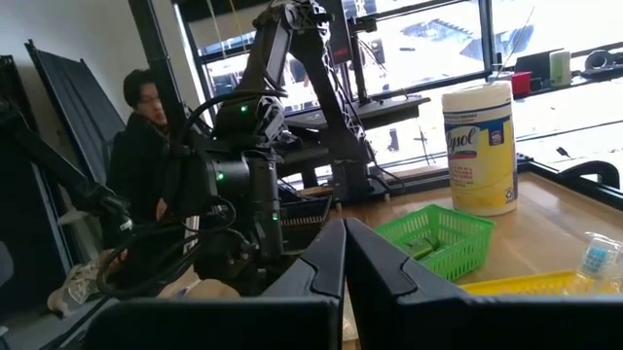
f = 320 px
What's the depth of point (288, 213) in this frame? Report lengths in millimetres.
650 mm
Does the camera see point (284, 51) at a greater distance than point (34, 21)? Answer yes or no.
no
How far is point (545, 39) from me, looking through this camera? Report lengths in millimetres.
3108 mm
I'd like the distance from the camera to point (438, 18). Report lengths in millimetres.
3249 mm
